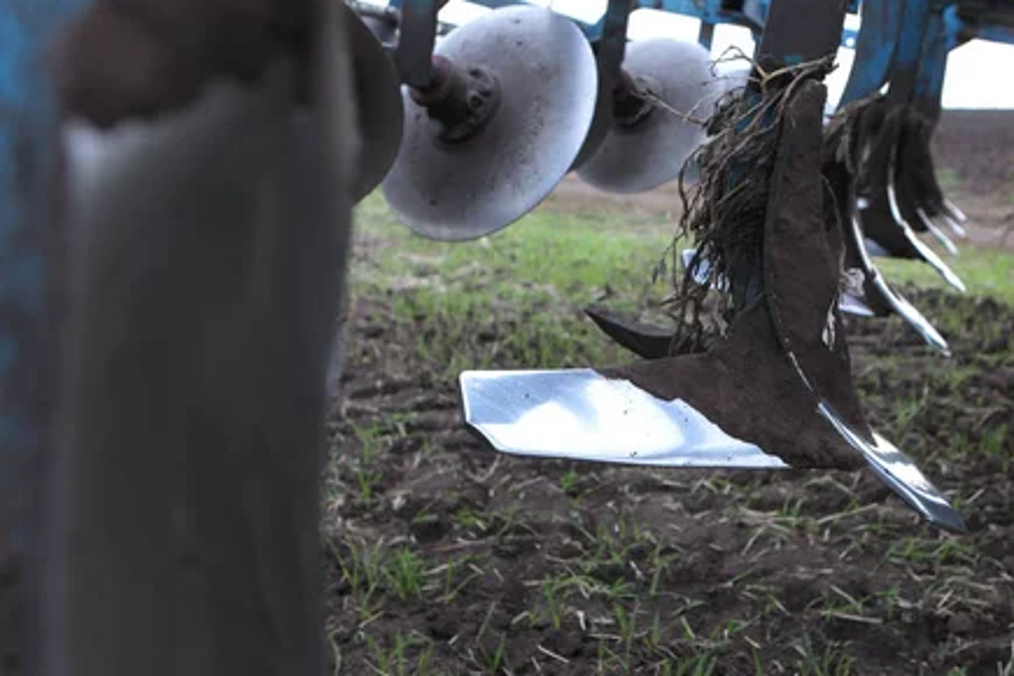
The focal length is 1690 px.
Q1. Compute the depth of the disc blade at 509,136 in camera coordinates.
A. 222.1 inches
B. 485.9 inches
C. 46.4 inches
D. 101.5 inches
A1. D

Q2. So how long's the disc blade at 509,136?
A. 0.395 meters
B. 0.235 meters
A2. A

